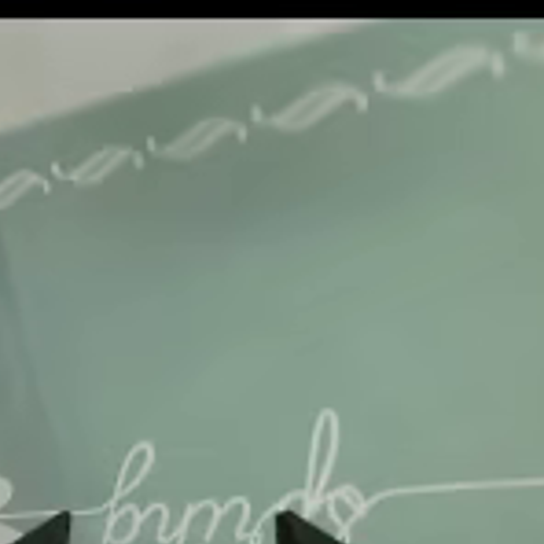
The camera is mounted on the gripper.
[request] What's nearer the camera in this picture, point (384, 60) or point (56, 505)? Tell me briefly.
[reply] Closer: point (384, 60)
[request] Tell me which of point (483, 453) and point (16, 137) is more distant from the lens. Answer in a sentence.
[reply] Point (16, 137) is further away.
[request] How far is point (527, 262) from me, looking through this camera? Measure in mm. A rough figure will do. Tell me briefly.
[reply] Estimated at 230 mm.
